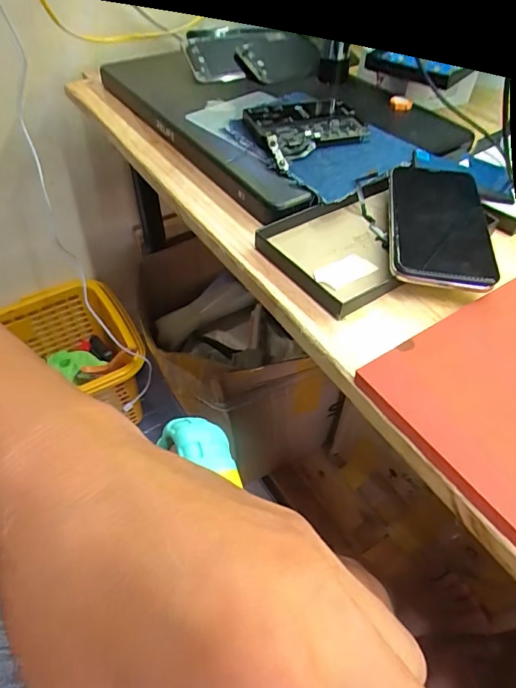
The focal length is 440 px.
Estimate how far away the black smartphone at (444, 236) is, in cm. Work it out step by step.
Edges: (443, 170), (443, 287)
Actual size parallel to the image plane ≈ 8.7 cm
Size in the image = 287 - 170 = 117 px
Depth = focal length · actual size / size in the image = 440 · 8.7 / 117 = 32.7 cm
